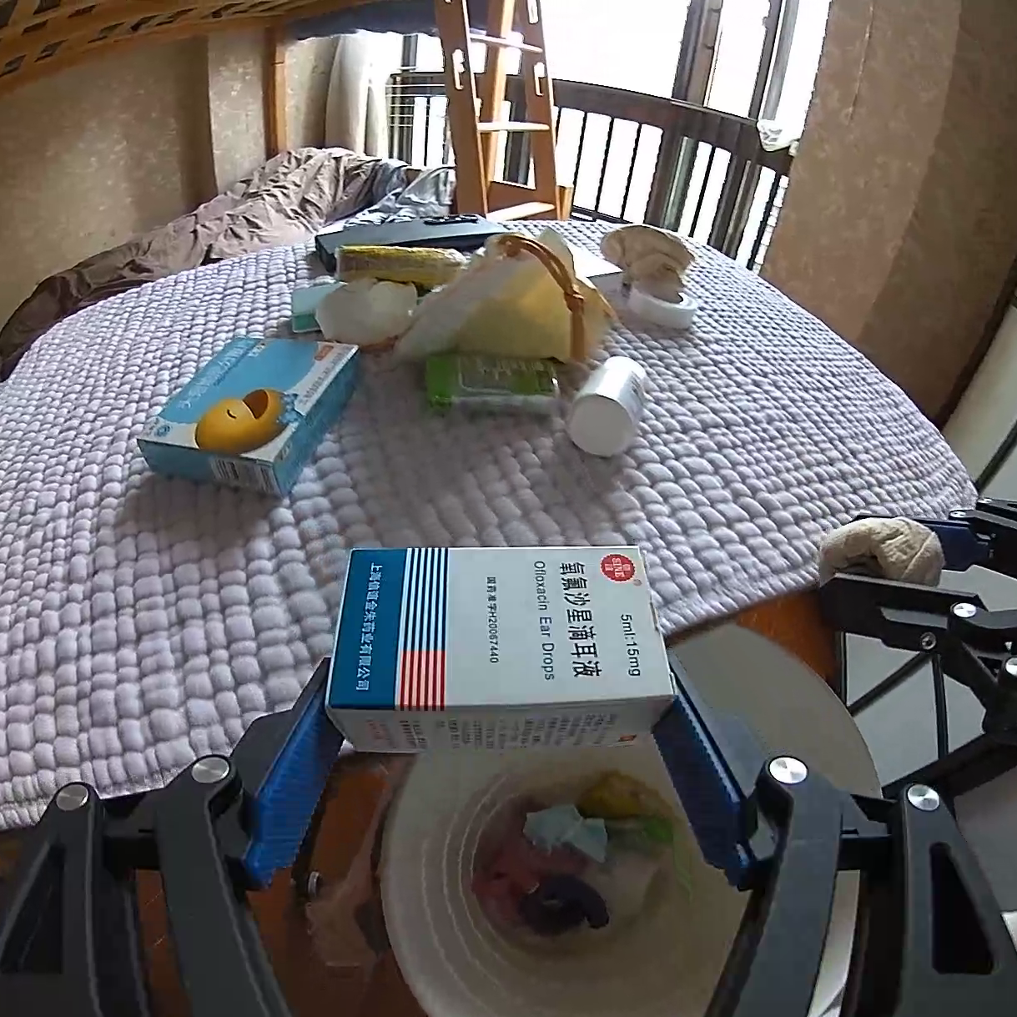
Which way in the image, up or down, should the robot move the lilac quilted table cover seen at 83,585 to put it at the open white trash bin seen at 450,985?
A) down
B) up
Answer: A
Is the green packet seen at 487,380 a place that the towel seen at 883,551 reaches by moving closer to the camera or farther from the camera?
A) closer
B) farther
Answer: B
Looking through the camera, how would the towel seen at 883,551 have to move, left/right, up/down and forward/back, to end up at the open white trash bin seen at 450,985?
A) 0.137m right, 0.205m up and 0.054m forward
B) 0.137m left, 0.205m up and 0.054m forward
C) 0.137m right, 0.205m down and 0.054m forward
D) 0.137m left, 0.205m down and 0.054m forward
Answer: D
